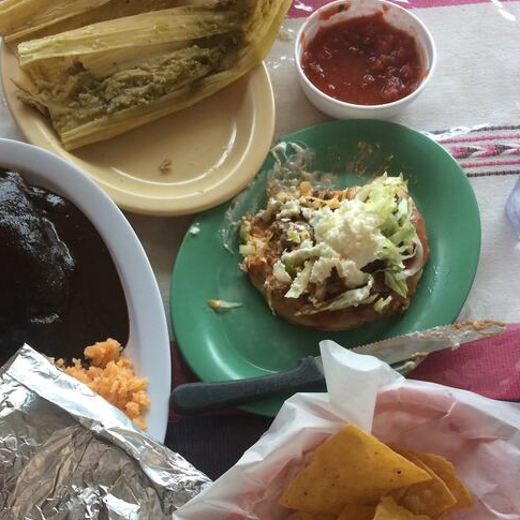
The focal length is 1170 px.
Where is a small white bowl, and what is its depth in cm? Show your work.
Pixel: (347, 14)
Opposite edges: (299, 79), (426, 27)
Size in pixels = sqrt((426 - 299)^2 + (79 - 27)^2) = 137 px
True size: about 9.2 cm
Depth = focal length * true size / size in pixels = 1170 * 9.2 / 137 = 78.6 cm
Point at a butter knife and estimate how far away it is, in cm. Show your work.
Pixel: (314, 369)
Opposite edges: (173, 407), (504, 327)
Size in pixels = sqrt((504 - 173)^2 + (407 - 327)^2) = 341 px
True size: about 21.1 cm
Depth = focal length * true size / size in pixels = 1170 * 21.1 / 341 = 72.4 cm
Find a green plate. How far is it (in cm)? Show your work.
Pixel: (291, 341)
Opposite edges: (177, 341), (464, 176)
Size in pixels = sqrt((464 - 177)^2 + (341 - 176)^2) = 331 px
True size: about 21.8 cm
Depth = focal length * true size / size in pixels = 1170 * 21.8 / 331 = 77.1 cm
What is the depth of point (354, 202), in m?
0.746
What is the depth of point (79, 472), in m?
0.671
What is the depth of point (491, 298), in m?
0.773
